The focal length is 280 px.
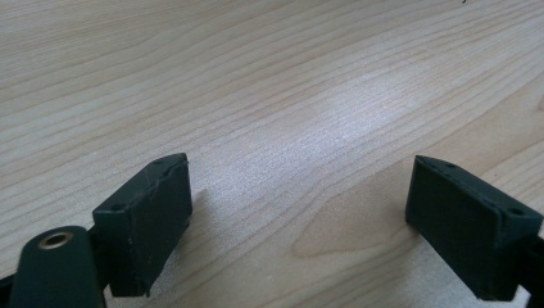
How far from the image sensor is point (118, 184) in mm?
106

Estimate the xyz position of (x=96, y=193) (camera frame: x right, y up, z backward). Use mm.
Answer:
(-66, -14, -104)

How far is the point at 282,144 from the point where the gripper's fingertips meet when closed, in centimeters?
1.3

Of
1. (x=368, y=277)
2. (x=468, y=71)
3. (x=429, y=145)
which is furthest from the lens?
(x=468, y=71)

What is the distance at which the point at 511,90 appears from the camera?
129 mm

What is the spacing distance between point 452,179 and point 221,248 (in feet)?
0.239

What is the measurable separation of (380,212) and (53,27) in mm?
186

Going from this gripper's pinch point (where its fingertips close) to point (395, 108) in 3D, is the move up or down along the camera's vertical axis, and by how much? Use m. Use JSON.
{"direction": "up", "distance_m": 0.028}

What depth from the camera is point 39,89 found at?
0.127 metres

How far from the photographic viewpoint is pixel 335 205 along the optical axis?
102 millimetres

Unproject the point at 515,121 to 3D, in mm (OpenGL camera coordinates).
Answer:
(106, 15, -121)

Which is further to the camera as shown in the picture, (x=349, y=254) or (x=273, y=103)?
(x=273, y=103)

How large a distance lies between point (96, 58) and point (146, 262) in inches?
4.63

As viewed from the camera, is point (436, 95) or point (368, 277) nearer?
point (368, 277)

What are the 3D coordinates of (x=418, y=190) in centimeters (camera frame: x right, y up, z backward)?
(4.4, -1.1, -8.4)

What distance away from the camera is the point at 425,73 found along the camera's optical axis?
0.134 metres

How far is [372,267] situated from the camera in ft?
0.303

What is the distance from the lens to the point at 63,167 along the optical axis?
0.356 feet

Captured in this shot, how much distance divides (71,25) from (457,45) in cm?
20.5

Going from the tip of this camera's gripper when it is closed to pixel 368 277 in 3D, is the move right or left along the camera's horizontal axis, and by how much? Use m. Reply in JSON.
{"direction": "right", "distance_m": 0.022}

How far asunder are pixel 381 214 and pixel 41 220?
4.81 inches

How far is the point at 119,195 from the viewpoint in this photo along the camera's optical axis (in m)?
0.064

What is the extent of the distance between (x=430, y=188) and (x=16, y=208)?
14.0cm

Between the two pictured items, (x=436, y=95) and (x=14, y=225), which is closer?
(x=14, y=225)

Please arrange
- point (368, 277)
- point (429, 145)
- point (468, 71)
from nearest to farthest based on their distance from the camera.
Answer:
point (368, 277) → point (429, 145) → point (468, 71)

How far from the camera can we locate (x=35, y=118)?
0.120m

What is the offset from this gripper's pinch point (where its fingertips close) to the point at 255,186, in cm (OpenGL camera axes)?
(-1.6, -0.5, 0.8)
